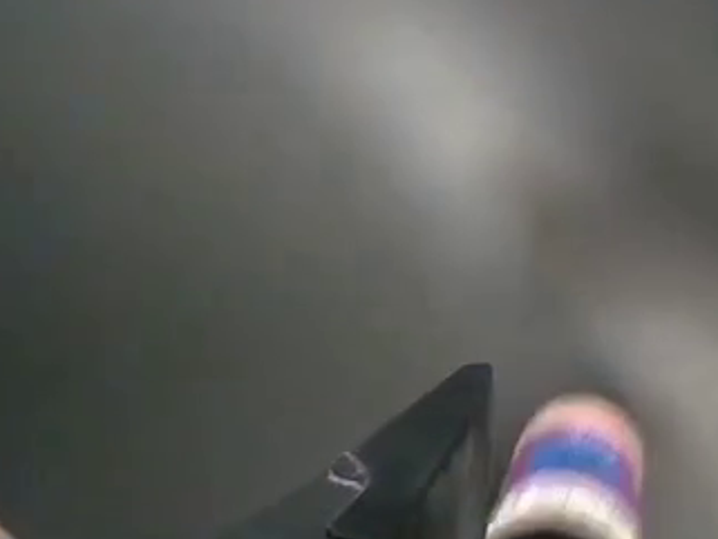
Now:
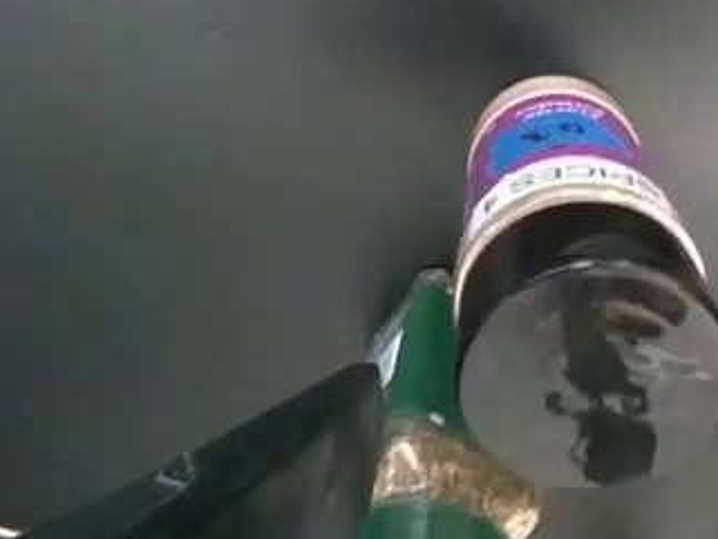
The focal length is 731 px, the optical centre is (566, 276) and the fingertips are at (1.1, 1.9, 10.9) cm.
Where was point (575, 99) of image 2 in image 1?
[601, 436]
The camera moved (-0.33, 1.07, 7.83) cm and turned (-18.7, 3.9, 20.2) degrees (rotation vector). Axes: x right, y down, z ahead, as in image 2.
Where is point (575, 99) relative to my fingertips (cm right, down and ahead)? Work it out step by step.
Same point in image 1: (601, 436)
Lens distortion: small
With the camera's turn undone = (601, 436) rotated by (18.7, -3.9, -20.2) degrees = (562, 186)
Shift in y = 186 - 99 = 87 px
Pixels from centre = 186 - 276 = -90 px
Depth = (focal length · move down - pixels from centre · move ahead) / shift = (731 · 1.07 - (-90) · 7.83) / 87 = (782.17 - (-704.7)) / 87 = 1486.87 / 87 = 17.1 cm
Right of the camera = (x - centre x) · depth / focal length = (575 - 566) · 17.1 / 731 = 0.2 cm
Down from the camera = (y - centre y) · depth / focal length = (99 - 276) · 17.1 / 731 = -4.1 cm
Offset = (right, down, depth) - fingertips = (0.2, -4.1, 17.1) - (1.1, 1.9, 10.9) = (-0.9, -6.0, 6.2) cm
Between the fingers? no
